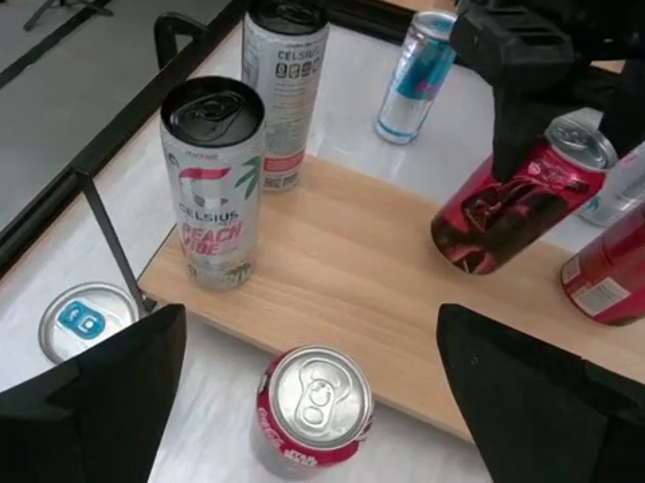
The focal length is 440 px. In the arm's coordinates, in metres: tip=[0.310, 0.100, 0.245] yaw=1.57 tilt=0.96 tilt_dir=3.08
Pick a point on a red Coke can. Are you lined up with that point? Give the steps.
Red Coke can: at (313, 411)
Going straight down, the gripper lands at: (266, 438)
Gap right in the picture ≈ 0.024 m
Gap up in the picture ≈ 0.012 m
Picture right, in the arm's axes = (cos(yaw), sin(yaw)) = (cos(1.57), sin(1.57)) = (0.001, 1.000)
Picture up, in the arm's axes = (-sin(yaw), cos(yaw)) = (-1.000, 0.001)
Move = gap right · picture right + gap up · picture up = 0.024 · (0.001, 1.000) + 0.012 · (-1.000, 0.001) = (-0.012, 0.024) m
Target = tip + move = (0.310, 0.100) + (-0.012, 0.024) = (0.298, 0.124) m
Distance to move = √((-0.012)² + 0.024²) = 0.027 m
Lined up (within 0.02 m)? 0.027 ≥ 0.02, so no
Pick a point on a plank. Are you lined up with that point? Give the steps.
Plank: at (406, 269)
Going straight down, the gripper lands at: (266, 438)
Gap right in the picture ≈ 0.122 m
Gap up in the picture ≈ 0.146 m
Picture right, in the arm's axes = (cos(yaw), sin(yaw)) = (cos(1.57), sin(1.57)) = (0.001, 1.000)
Picture up, in the arm's axes = (-sin(yaw), cos(yaw)) = (-1.000, 0.001)
Move = gap right · picture right + gap up · picture up = 0.122 · (0.001, 1.000) + 0.146 · (-1.000, 0.001) = (-0.146, 0.122) m
Target = tip + move = (0.310, 0.100) + (-0.146, 0.122) = (0.164, 0.222) m
Distance to move = √((-0.146)² + 0.122²) = 0.190 m
Lined up (within 0.02 m)? 0.190 ≥ 0.02, so no
